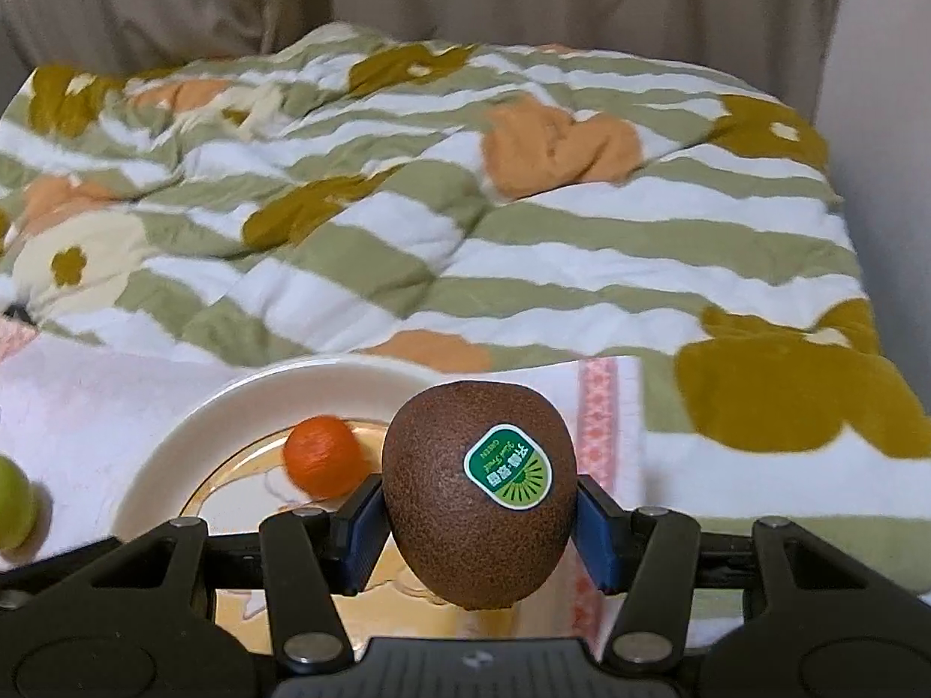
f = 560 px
The estimated width of the kiwi is 44 mm.
Judging by eye, the kiwi is 117 mm from the camera.
